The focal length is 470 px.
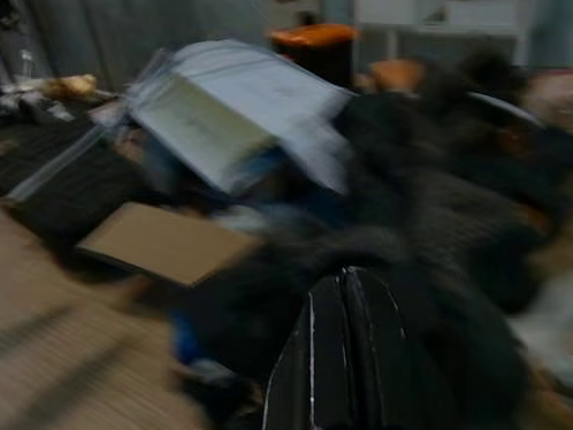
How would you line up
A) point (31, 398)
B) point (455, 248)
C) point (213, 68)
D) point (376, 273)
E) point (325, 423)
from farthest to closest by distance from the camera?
point (213, 68)
point (31, 398)
point (455, 248)
point (376, 273)
point (325, 423)

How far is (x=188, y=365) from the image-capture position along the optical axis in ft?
0.599

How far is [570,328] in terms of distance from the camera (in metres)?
0.186

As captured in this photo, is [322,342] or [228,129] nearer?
[322,342]

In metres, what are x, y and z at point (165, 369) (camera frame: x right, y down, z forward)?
(-0.056, 0.072, 0.218)

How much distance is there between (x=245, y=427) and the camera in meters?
0.166

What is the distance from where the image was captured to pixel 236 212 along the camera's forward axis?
0.247 metres

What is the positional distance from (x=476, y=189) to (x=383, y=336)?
0.369ft

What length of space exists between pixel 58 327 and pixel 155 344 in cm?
6.2

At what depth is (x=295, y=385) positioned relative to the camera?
72mm

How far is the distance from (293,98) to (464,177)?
0.357 feet

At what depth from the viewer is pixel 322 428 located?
65mm

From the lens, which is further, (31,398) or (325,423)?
(31,398)

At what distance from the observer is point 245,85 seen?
0.270 metres

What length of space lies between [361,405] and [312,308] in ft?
0.067

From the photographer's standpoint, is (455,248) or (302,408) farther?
(455,248)

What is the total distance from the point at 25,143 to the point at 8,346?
209 mm

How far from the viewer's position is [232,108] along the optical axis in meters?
0.257

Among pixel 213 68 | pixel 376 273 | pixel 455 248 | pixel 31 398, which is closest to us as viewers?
pixel 376 273

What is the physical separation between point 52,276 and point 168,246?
12.3 cm

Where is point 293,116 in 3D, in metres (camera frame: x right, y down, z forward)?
(0.004, -0.050, 0.239)

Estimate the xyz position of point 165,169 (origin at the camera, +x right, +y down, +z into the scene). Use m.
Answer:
(-0.082, -0.031, 0.319)

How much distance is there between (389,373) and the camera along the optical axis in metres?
0.070
